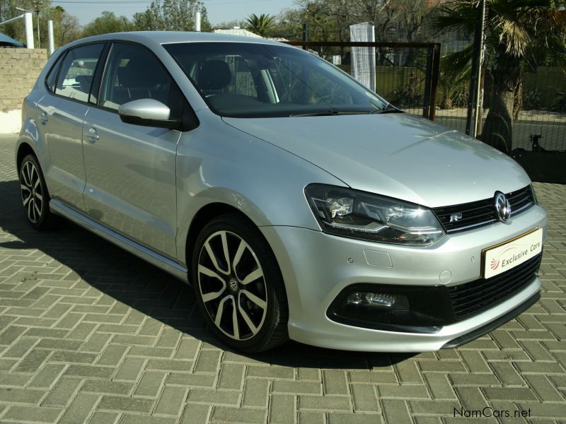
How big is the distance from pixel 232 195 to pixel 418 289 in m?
1.03

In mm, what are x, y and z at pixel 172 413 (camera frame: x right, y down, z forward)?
(-510, 928, 2707)

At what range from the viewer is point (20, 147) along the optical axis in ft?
18.2

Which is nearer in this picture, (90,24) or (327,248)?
(327,248)

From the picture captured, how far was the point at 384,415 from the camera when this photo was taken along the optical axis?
8.89 feet

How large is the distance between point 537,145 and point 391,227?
690 cm

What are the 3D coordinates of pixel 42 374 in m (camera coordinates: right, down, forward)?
(-1.24, 0.83, 3.02)

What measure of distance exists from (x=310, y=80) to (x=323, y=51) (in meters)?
5.19

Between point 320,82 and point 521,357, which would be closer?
point 521,357

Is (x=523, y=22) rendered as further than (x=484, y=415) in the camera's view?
Yes

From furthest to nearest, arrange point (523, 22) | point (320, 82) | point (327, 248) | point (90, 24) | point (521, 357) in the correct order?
point (90, 24)
point (523, 22)
point (320, 82)
point (521, 357)
point (327, 248)

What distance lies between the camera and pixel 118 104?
4.08 meters

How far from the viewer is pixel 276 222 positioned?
2.79m

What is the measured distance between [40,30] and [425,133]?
6204cm

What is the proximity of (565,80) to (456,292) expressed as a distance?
6.80m

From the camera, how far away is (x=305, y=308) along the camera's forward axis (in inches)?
110

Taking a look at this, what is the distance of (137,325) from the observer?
11.8 ft

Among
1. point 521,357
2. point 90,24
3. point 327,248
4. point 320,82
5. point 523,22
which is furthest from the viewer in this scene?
point 90,24

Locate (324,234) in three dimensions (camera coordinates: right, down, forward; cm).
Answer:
(19, 10, 267)

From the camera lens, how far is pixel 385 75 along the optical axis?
8.73m

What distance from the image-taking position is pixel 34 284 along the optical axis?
4.25 m

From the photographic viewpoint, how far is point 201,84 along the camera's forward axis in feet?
11.8

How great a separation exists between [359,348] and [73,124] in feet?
9.35
